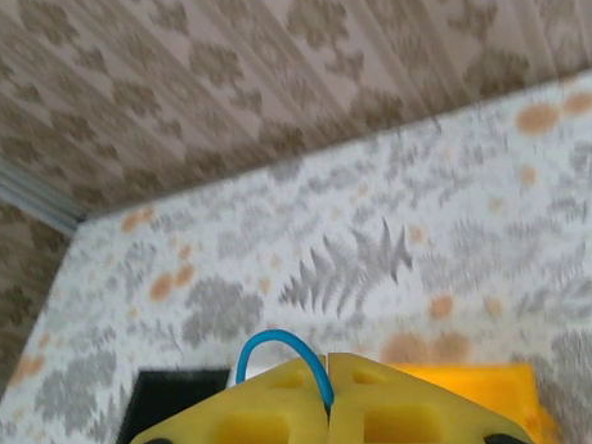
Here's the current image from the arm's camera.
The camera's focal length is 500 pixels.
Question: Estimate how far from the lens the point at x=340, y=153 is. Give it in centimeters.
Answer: About 61.7 centimeters

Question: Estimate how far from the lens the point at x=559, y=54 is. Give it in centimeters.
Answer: About 47.5 centimeters

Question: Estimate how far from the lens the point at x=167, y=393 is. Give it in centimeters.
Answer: About 50.3 centimeters

